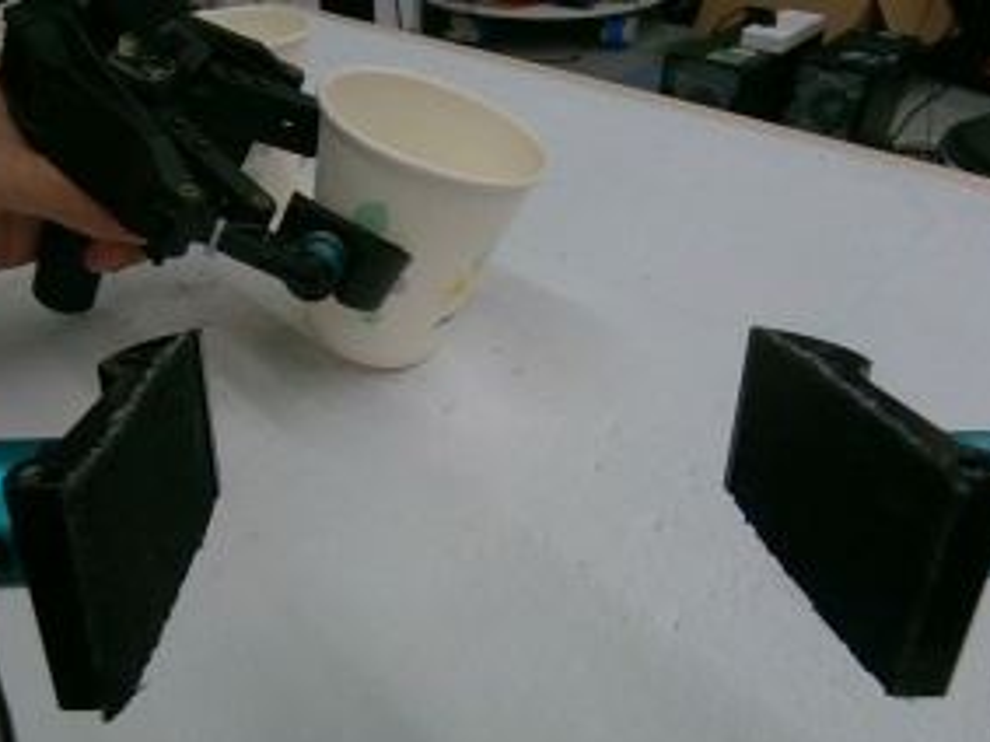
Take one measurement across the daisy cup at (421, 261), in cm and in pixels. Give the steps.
Real size: about 9.9 cm
Edge pixels: (413, 364), (436, 81)
Size in pixels = sqrt((436 - 413)^2 + (364 - 81)^2) = 284 px
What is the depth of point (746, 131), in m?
0.442
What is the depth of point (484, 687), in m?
0.183
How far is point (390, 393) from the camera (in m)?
0.268
